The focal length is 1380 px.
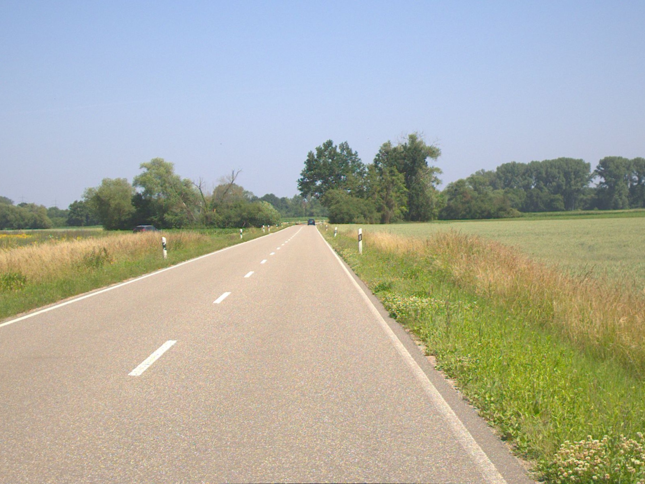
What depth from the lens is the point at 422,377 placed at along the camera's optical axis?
13517 mm

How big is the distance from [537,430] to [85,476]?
3.32 meters

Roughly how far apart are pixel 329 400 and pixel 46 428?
2.61 metres

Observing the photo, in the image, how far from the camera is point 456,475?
835 cm

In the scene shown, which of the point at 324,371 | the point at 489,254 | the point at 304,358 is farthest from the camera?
the point at 489,254

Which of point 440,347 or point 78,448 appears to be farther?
point 440,347

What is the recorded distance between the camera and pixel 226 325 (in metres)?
20.0

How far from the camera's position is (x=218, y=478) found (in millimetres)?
8238

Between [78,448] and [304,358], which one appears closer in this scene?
[78,448]

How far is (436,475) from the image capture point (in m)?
8.27

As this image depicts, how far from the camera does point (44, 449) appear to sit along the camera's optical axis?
924 centimetres

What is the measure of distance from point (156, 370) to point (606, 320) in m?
5.42

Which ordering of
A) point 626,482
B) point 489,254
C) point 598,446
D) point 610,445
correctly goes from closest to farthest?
point 626,482, point 598,446, point 610,445, point 489,254

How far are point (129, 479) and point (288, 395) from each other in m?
3.94

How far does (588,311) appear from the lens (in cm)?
1780

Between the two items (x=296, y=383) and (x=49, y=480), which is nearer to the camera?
(x=49, y=480)

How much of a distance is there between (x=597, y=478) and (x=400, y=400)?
4552 mm

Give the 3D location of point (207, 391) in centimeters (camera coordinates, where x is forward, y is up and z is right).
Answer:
(1234, -132, -103)

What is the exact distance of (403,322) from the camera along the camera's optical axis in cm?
2035

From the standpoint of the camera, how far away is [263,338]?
703 inches

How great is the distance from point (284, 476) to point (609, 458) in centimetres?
196

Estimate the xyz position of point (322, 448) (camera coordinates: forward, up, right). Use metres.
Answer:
(9.31, -1.38, 0.00)

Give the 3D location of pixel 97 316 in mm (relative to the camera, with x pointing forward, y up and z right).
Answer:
(22278, -1183, -3624)
